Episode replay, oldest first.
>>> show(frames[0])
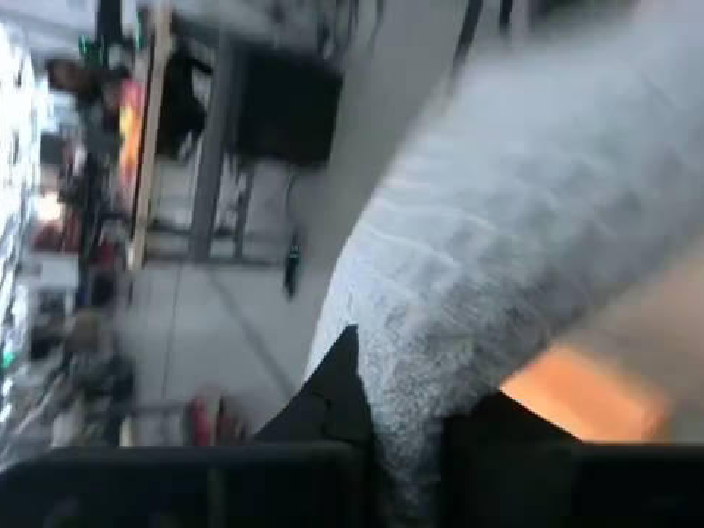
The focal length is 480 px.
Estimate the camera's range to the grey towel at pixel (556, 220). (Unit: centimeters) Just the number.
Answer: 8
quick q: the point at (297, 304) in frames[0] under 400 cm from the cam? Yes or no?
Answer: yes
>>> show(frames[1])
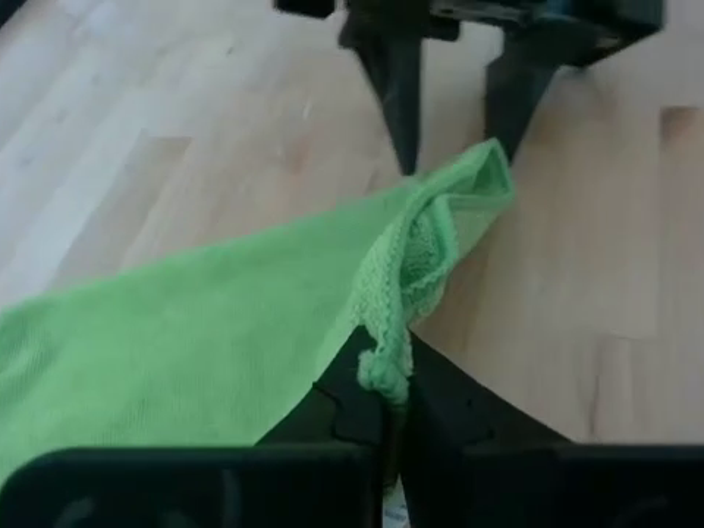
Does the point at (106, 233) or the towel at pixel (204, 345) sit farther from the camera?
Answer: point at (106, 233)
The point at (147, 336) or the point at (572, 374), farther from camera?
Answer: point at (147, 336)
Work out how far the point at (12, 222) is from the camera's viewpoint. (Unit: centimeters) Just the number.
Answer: 33
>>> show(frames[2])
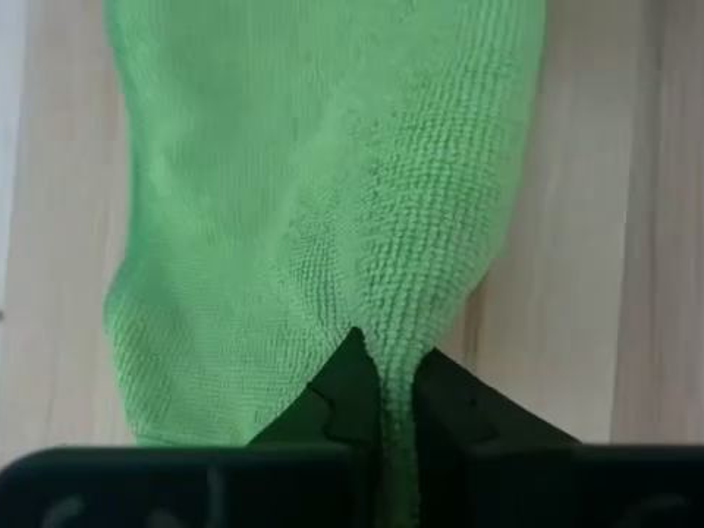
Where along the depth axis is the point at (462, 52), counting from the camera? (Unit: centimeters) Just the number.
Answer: 11
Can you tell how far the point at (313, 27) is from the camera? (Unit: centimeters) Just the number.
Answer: 16
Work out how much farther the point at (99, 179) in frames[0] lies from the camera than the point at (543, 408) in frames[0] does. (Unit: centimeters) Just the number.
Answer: 235
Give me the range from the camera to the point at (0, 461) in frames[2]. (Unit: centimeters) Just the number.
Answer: 19
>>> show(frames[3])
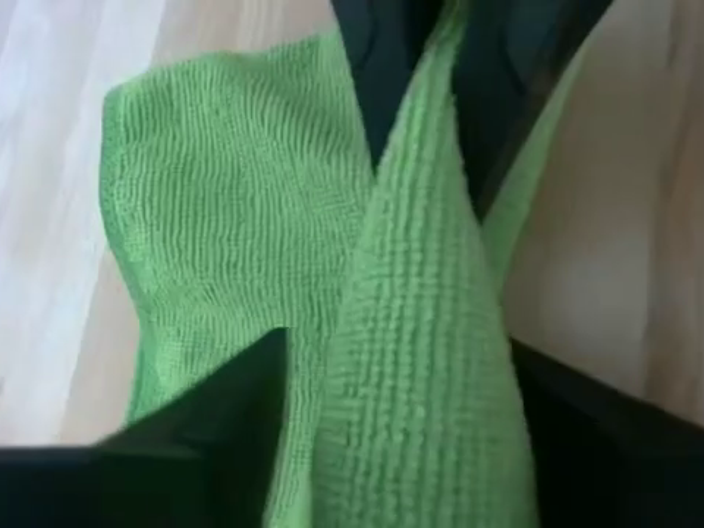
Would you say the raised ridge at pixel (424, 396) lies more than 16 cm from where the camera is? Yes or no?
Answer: no
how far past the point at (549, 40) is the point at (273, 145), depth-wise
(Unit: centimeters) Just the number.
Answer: 8
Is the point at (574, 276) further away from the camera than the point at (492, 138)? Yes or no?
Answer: yes
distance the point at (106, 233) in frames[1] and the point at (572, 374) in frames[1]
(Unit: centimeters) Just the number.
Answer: 28
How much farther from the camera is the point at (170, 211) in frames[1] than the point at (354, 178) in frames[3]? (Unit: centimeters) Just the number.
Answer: 16
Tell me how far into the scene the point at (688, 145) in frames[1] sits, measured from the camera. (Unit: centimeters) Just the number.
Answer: 23
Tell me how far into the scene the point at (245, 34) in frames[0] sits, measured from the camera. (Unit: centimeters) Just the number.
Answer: 213
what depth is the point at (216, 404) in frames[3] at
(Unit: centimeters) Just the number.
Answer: 7
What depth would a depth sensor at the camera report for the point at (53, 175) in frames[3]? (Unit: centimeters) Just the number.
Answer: 22
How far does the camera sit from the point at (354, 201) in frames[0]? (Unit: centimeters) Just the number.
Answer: 216
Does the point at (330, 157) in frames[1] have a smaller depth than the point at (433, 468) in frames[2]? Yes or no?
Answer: no
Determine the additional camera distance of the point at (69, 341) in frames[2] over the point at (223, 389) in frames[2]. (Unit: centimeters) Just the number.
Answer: 3
